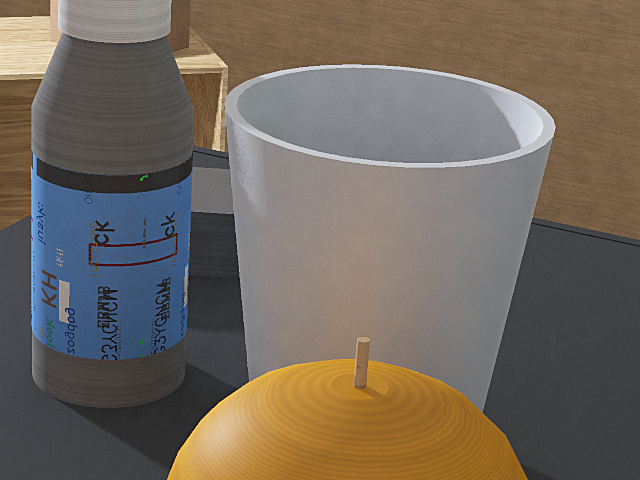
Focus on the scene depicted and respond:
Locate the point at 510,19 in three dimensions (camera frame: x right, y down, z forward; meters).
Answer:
(0.476, -0.551, 4.186)

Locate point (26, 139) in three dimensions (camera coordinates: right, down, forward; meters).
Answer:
(-0.349, -0.119, 1.991)

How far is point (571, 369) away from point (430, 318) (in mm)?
123

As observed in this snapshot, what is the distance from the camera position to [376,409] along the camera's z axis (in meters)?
0.323

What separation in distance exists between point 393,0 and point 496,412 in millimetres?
3893

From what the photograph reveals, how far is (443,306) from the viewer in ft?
1.310

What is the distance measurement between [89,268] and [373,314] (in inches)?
3.71

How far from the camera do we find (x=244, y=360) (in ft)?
1.647

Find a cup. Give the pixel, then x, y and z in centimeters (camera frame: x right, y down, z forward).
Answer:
(382,220), at (1.4, -0.4, 38.5)

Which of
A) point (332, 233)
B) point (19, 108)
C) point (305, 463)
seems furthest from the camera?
point (19, 108)

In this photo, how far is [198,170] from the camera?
1.927ft

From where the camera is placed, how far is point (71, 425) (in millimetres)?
458

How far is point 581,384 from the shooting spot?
501 mm

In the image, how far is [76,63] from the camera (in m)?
0.441

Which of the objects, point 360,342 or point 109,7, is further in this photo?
point 109,7

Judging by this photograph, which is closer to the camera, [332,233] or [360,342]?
[360,342]

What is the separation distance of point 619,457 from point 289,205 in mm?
132

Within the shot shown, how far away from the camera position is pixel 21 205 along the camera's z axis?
2.020 metres
